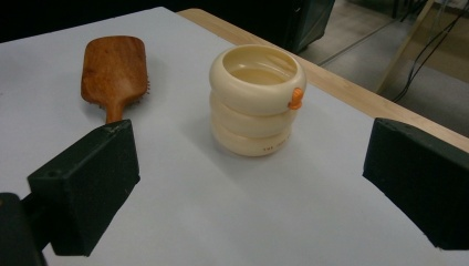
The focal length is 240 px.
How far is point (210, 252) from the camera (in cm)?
21.3
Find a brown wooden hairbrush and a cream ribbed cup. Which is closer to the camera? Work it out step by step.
Brown wooden hairbrush: at (113, 69), depth ≈ 31.5 cm
Cream ribbed cup: at (254, 100), depth ≈ 22.4 cm
Comparison: 22.4 < 31.5
Answer: cream ribbed cup
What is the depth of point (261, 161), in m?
0.287
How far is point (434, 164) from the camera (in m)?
0.067
